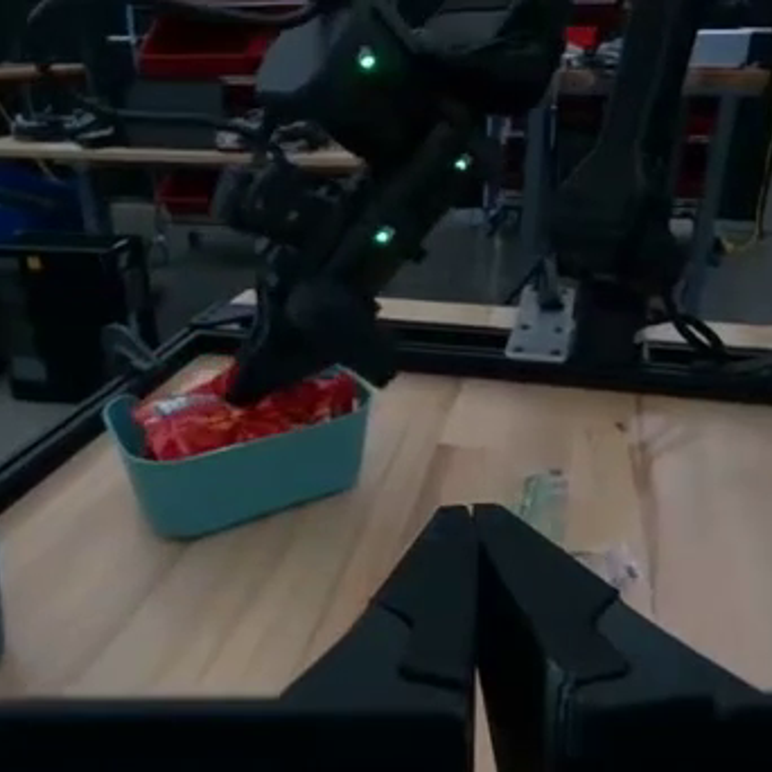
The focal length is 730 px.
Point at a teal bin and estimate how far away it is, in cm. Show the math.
Position in the image: (204, 493)
Edges: (128, 468), (362, 455)
Apparent size = √((362 - 128)² + (468 - 455)²) = 234 px
Actual size ≈ 13.8 cm
Depth = focal length · actual size / apparent size = 730 · 13.8 / 234 = 43.1 cm
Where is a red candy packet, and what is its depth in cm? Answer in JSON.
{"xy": [195, 425], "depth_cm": 42.4}
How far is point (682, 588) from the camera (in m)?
0.385
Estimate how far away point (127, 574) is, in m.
0.401
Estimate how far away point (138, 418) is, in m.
0.440
